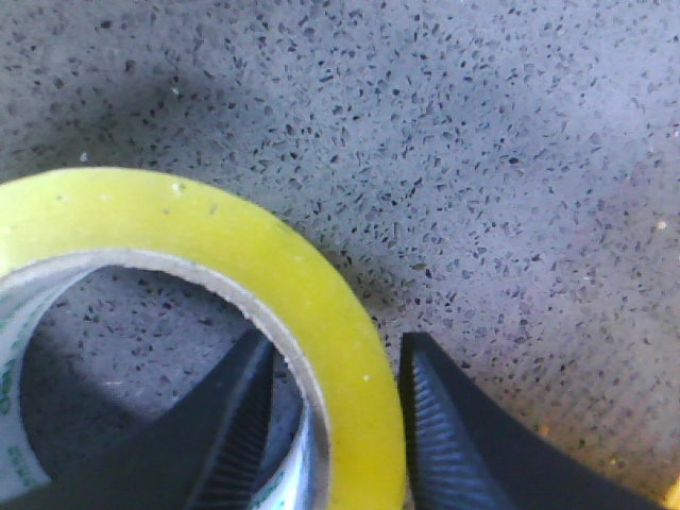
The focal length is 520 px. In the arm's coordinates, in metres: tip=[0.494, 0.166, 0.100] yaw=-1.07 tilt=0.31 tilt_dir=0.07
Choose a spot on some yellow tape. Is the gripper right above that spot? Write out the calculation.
Yellow tape: pixel (57, 213)
Spot straight below the gripper: (350, 386)
Error right in the picture ≈ -0.050 m
Error up in the picture ≈ 0.041 m
Picture right, in the arm's axes = (cos(yaw), sin(yaw)) = (cos(-1.07), sin(-1.07)) = (0.480, -0.877)
Picture up, in the arm's axes = (-sin(yaw), cos(yaw)) = (0.877, 0.480)
Move = error right × picture right + error up × picture up = -0.050 × (0.480, -0.877) + 0.041 × (0.877, 0.480) = (0.012, 0.064) m
New position = tip + move = (0.494, 0.166) + (0.012, 0.064) = (0.506, 0.230) m
Length of the move = √(0.012² + 0.064²) = 0.065 m
Lined up (within 0.02 m)? 0.065 ≥ 0.02, so no
